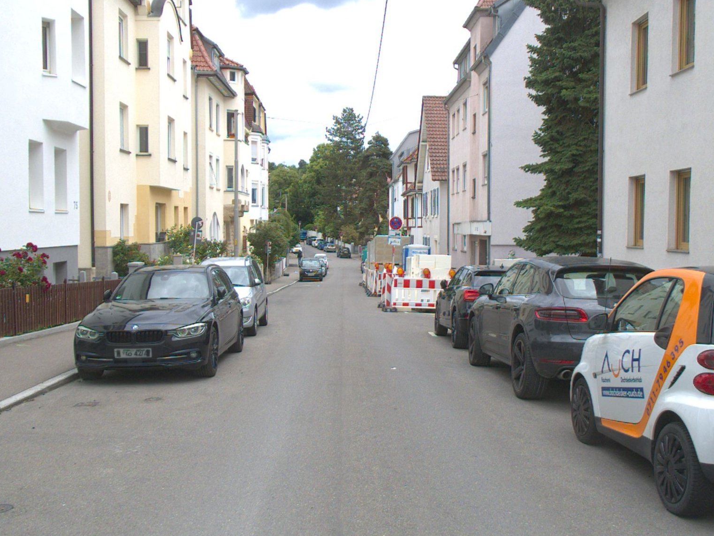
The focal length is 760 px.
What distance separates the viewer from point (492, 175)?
1200 inches

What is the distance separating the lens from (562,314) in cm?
834

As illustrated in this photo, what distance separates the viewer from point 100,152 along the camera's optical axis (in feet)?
84.3

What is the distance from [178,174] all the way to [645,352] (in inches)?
1136

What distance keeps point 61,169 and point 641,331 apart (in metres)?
17.9

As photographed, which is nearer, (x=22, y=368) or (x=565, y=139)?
(x=22, y=368)

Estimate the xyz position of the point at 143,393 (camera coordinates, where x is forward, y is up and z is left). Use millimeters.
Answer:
(9032, -1423, 2527)

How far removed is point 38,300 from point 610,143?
39.4 feet

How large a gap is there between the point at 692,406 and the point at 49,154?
690 inches

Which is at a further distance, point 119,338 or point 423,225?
point 423,225

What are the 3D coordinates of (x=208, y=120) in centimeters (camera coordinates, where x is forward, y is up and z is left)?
(4187, 776, 818)

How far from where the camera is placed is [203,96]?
4125cm

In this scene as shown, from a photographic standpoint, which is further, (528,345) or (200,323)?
(200,323)

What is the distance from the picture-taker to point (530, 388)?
8.63m

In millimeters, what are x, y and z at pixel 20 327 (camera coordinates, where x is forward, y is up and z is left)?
(13206, -973, 5839)

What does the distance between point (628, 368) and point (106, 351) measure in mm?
6344

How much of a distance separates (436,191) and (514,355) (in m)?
39.7

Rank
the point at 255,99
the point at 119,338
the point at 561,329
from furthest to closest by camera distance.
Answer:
the point at 255,99
the point at 119,338
the point at 561,329

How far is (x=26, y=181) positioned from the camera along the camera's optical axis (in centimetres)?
1754

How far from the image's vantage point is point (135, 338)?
9.53 m

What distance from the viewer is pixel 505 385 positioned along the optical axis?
9.70 meters

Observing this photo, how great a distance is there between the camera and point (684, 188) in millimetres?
13253

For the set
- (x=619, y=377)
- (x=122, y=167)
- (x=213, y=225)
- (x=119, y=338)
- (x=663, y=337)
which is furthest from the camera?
(x=213, y=225)
